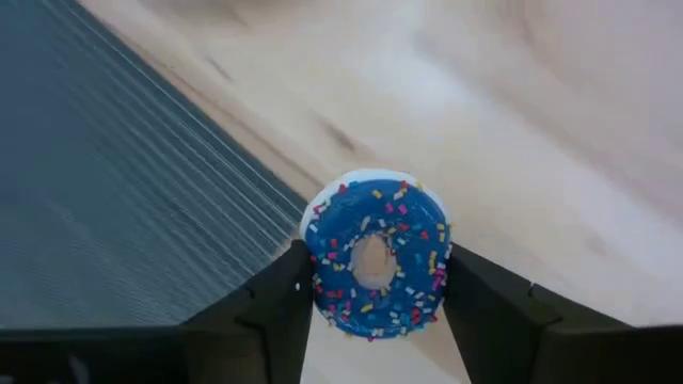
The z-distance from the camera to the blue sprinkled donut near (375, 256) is 3.8 in.
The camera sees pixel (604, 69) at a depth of 5.5 in.
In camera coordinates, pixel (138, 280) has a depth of 7.9 in.
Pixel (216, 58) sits 7.1 in from the camera.
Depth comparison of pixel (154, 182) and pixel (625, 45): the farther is pixel (154, 182).
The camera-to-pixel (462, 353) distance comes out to 3.5 in.
